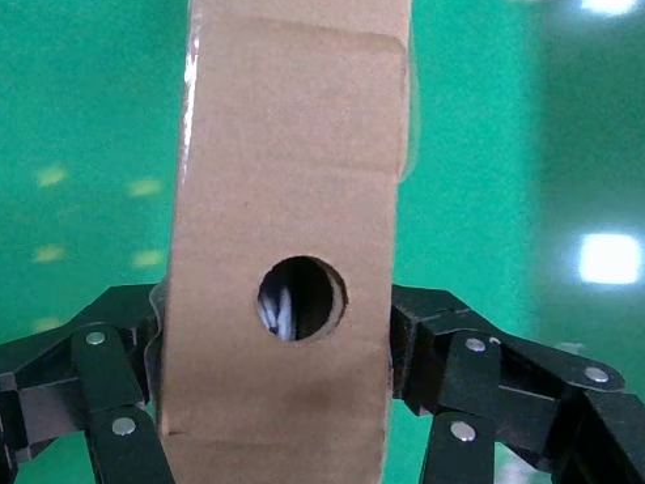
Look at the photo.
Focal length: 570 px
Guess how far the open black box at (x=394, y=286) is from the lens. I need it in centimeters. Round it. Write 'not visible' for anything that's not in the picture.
not visible
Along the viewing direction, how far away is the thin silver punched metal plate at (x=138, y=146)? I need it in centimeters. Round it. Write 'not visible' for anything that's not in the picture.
not visible
